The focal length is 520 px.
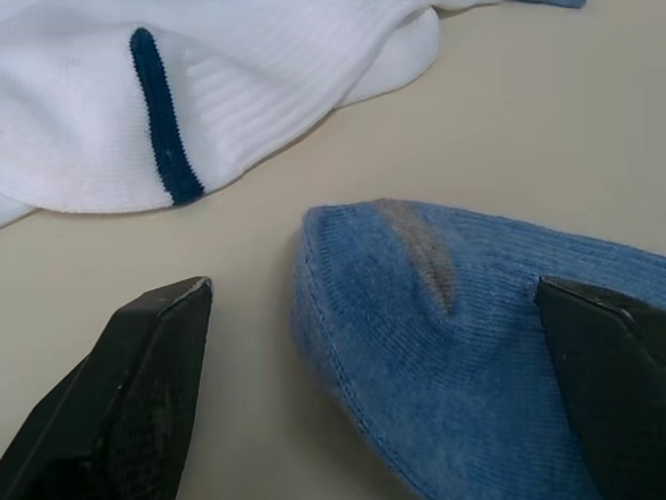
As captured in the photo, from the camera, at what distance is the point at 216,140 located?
11.7 cm

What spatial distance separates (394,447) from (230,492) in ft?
0.09

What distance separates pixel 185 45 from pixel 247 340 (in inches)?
2.94

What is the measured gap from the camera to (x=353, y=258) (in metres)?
0.10

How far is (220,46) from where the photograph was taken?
0.452 feet

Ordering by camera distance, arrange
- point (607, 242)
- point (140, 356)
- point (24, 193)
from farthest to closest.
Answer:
1. point (607, 242)
2. point (24, 193)
3. point (140, 356)

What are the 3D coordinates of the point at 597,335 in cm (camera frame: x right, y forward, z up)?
(4.0, 8.0, -1.3)

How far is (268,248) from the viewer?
0.11 metres

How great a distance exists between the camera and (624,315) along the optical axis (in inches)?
2.97

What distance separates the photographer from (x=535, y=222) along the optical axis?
0.427 feet

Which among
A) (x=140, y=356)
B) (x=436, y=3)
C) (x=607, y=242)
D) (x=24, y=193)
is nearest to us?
(x=140, y=356)

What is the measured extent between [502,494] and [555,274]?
47mm

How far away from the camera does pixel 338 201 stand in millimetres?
121

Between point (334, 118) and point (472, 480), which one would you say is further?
point (334, 118)

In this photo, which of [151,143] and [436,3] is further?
[436,3]

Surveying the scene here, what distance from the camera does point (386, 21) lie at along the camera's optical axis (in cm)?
16.7

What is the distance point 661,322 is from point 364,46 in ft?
0.38

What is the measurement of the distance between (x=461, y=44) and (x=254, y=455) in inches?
5.94

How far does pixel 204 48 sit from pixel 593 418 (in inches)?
4.57

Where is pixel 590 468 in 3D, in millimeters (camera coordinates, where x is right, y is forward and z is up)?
(40, 81, -34)

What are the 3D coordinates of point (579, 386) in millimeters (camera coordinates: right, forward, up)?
(40, 85, -22)

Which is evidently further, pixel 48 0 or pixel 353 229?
pixel 48 0

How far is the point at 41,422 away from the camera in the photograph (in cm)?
6.0
